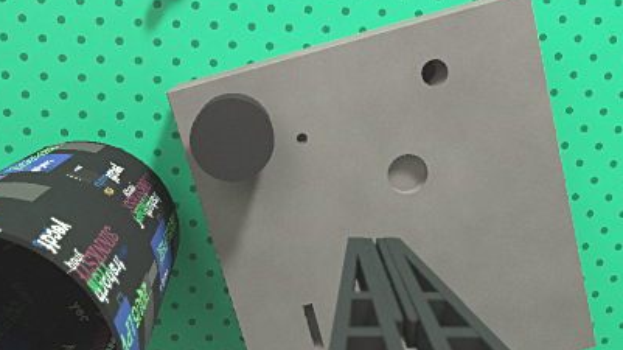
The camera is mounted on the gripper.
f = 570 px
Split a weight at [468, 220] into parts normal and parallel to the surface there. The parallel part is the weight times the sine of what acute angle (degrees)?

0

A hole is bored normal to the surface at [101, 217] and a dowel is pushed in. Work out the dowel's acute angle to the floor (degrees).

0

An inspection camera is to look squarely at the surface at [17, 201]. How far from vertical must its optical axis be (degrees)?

90

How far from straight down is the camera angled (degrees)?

15

